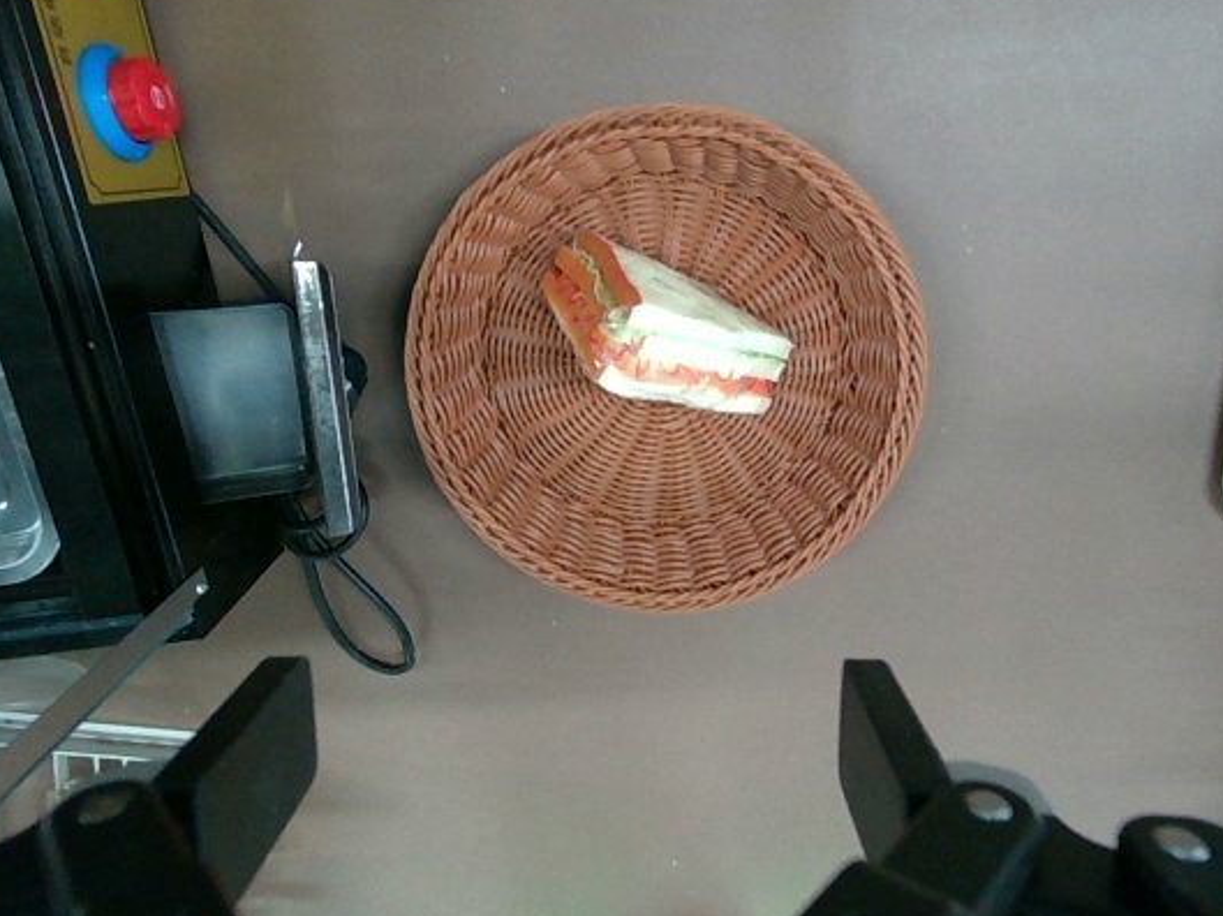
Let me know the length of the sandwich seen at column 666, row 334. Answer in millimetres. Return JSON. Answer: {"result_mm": 147}
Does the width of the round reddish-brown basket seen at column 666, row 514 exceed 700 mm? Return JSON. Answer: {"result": false}
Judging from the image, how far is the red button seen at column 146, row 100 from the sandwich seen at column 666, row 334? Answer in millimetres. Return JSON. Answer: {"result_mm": 295}
